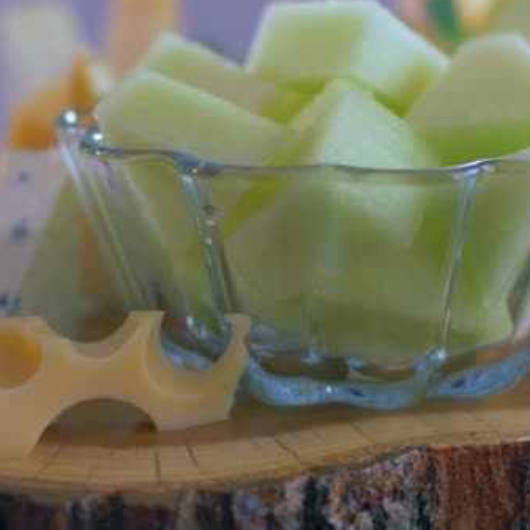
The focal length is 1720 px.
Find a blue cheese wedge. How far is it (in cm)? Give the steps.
Pixel: (24, 251)
Edges: (2, 316), (59, 153)
Span in pixels = √((59 − 2)² + (316 − 153)²) = 173 px
Actual span ≈ 4.2 cm
Distance from the camera = focal length × actual span / span in pixels = 1720 × 4.2 / 173 = 41.8 cm
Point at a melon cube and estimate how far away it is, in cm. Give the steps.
Pixel: (327, 197)
Edges: (240, 292), (401, 120)
Span in pixels = √((401 − 240)² + (292 − 120)²) = 236 px
Actual span ≈ 4.8 cm
Distance from the camera = focal length × actual span / span in pixels = 1720 × 4.8 / 236 = 35.0 cm
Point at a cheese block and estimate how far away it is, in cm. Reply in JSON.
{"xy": [24, 387], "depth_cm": 34.4}
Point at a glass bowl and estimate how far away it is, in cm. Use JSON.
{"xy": [362, 259], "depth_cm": 34.8}
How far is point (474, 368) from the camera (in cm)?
37.4
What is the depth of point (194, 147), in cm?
36.2
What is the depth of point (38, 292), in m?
0.416
